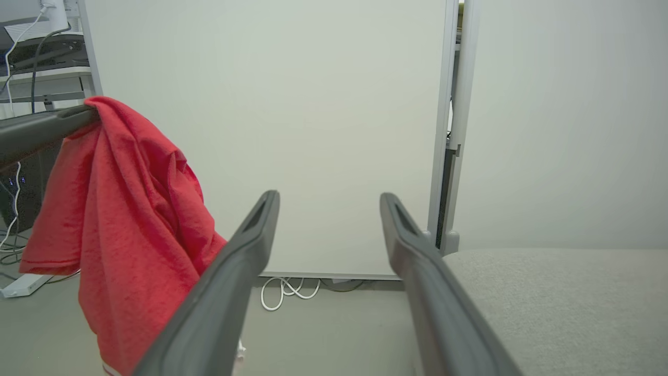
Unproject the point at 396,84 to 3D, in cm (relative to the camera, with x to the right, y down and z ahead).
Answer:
(16.9, -26.5, 65.2)

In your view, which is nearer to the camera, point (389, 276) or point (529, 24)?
point (529, 24)

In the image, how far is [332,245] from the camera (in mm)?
818

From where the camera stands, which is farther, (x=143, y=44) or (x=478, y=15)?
(x=143, y=44)

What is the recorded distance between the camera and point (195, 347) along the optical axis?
0.054 metres

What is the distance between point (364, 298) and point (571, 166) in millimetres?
715

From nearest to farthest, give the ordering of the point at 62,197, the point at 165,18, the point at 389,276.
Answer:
the point at 62,197 < the point at 165,18 < the point at 389,276

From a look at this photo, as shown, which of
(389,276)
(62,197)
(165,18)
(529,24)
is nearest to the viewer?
(62,197)

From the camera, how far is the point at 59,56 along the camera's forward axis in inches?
32.09

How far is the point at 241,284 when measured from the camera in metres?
0.073

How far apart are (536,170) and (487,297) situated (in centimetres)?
51.0

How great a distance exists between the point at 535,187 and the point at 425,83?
0.425m

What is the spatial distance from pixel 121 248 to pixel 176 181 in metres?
0.057

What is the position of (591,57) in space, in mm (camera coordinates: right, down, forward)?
(631, -316, 576)

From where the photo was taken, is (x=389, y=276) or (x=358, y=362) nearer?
(x=358, y=362)

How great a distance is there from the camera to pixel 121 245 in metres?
0.171

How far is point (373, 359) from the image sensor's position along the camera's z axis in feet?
2.111

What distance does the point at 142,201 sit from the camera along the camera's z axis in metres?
0.174

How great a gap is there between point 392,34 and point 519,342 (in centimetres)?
64.9

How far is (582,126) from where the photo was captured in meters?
0.628

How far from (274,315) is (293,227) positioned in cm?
27.9

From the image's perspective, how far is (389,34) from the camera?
617 mm

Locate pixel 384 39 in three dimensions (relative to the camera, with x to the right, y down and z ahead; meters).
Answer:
(0.132, -0.366, 0.622)
